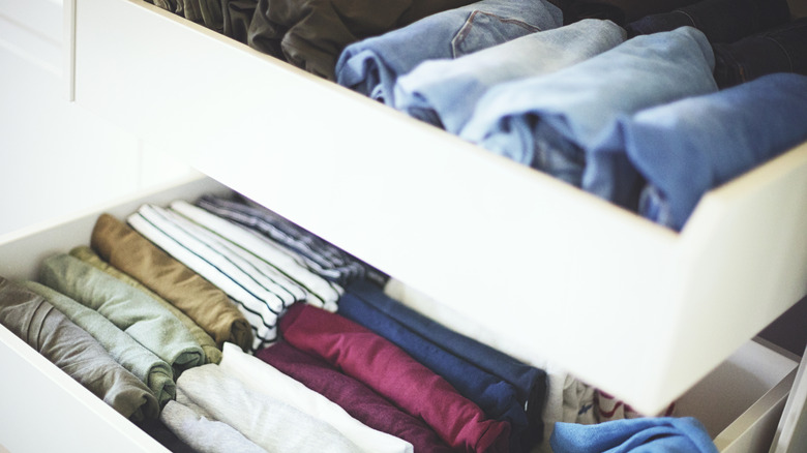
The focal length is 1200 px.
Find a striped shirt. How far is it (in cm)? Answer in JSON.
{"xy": [289, 238], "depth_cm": 133.8}
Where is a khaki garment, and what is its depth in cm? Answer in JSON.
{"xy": [171, 280], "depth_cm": 126.5}
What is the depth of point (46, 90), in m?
1.727
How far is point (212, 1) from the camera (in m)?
1.042
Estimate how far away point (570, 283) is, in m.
0.837
